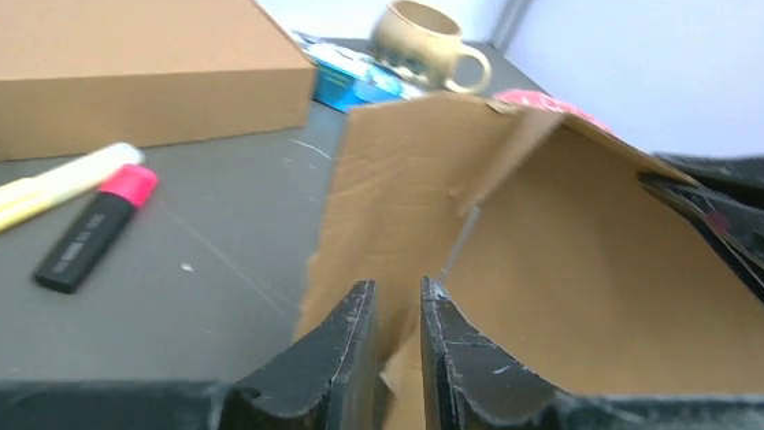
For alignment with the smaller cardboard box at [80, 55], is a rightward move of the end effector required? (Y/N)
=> N.
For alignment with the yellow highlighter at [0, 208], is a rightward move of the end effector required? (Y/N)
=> N.
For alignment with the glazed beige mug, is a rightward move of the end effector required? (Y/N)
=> Y.
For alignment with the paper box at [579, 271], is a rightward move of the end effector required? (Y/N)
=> Y.
